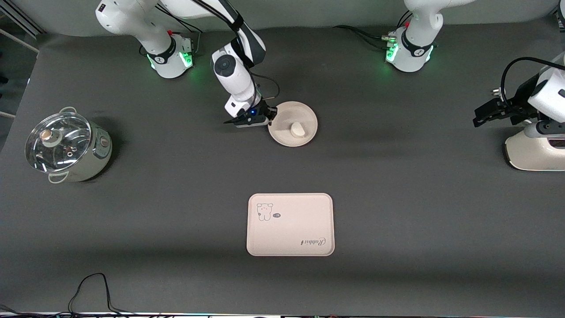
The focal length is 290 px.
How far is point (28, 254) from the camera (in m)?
1.04
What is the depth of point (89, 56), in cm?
133.6
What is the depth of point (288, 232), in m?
1.02
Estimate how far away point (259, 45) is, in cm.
87.9
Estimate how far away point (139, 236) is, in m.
1.03
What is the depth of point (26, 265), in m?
1.02
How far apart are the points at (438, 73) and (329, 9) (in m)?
0.54
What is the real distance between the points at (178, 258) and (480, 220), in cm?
105.9
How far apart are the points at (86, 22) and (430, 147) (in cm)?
160.5
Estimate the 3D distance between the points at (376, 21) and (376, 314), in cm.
120.1
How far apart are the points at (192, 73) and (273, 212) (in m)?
0.72
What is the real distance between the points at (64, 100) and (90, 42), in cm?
32.2
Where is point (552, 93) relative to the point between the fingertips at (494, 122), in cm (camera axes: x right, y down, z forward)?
-5.5, -2.1, -20.6
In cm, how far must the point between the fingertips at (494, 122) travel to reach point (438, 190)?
42.1
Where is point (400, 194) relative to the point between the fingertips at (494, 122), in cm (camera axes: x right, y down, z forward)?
-7.1, 21.4, 36.5
